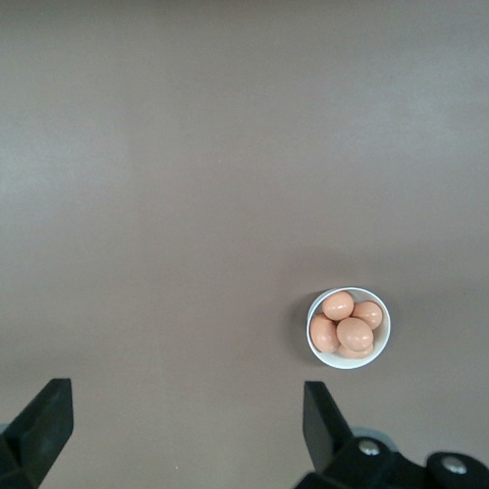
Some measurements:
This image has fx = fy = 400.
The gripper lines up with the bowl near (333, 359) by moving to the right.
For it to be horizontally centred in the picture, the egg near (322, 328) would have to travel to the left.
